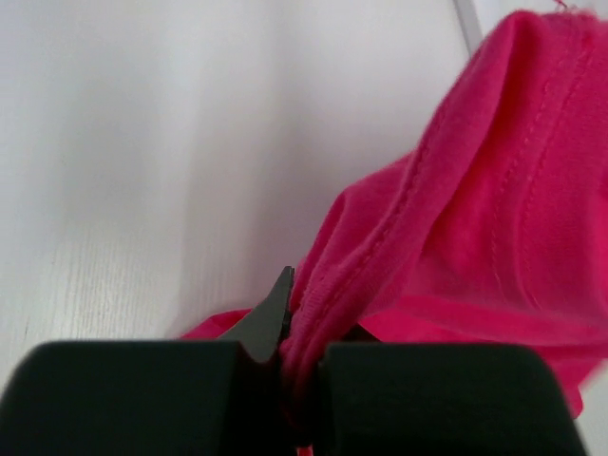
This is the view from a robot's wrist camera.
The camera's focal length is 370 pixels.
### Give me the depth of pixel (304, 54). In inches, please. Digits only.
11.7

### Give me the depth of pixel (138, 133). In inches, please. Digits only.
10.1

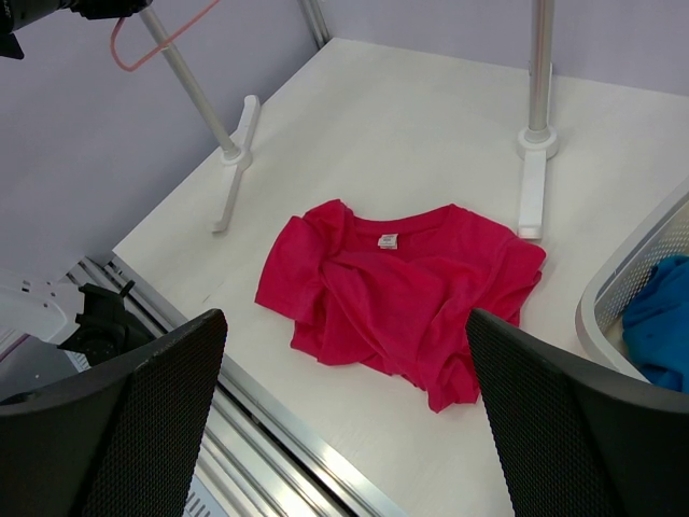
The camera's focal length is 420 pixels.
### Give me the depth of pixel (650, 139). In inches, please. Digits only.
23.4

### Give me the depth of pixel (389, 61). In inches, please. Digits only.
34.8

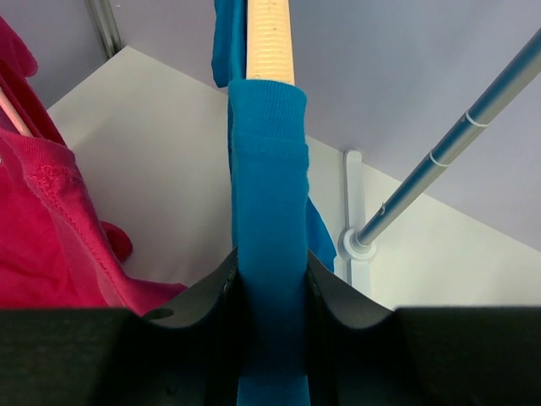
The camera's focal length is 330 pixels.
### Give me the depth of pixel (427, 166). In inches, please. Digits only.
13.1

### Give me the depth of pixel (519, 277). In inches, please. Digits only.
22.4

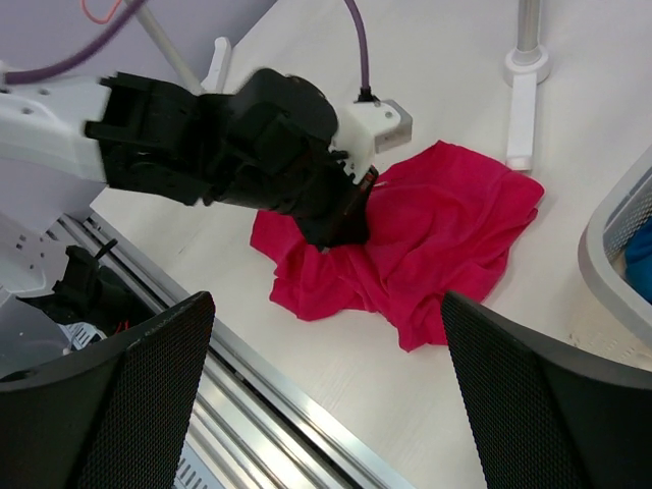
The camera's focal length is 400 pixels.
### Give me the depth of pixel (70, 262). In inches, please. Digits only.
19.5

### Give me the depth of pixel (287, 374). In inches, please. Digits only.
18.6

